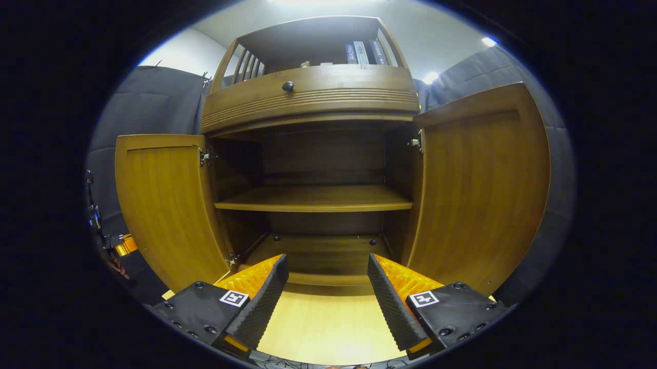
- What is the depth value of the point at (431, 91)? Roughly is fine.
- 32 in
- Looking at this photo, what's the depth of the point at (434, 287)? Roughly is fine.
- 3 in
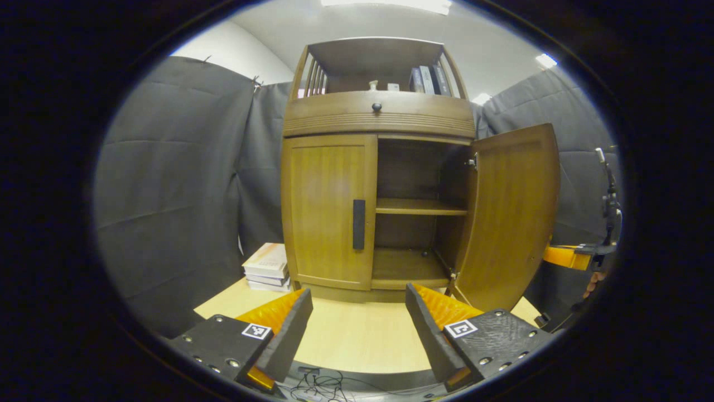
- What is the depth value of the point at (500, 205)? Roughly is fine.
- 12 in
- Looking at this photo, what's the depth of the point at (286, 192)? Roughly is fine.
- 20 in
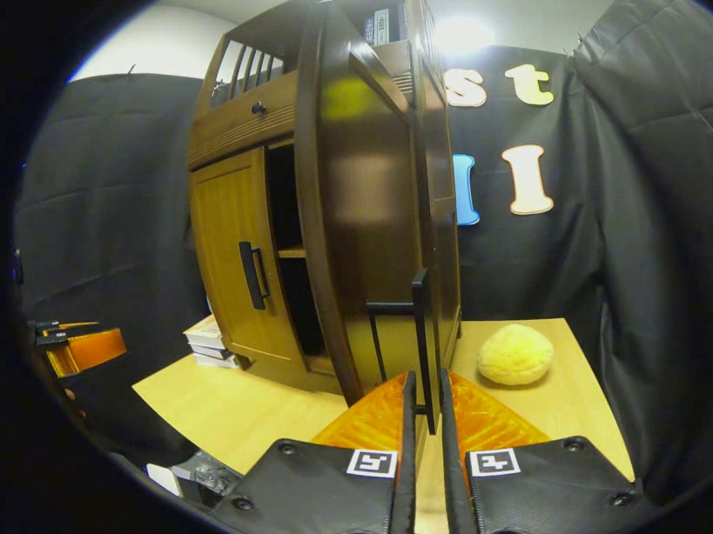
- What is the depth value of the table located at (232, 410)? Roughly is fine.
- 19 in
- Looking at this photo, what's the depth of the point at (540, 156)? Roughly is fine.
- 29 in
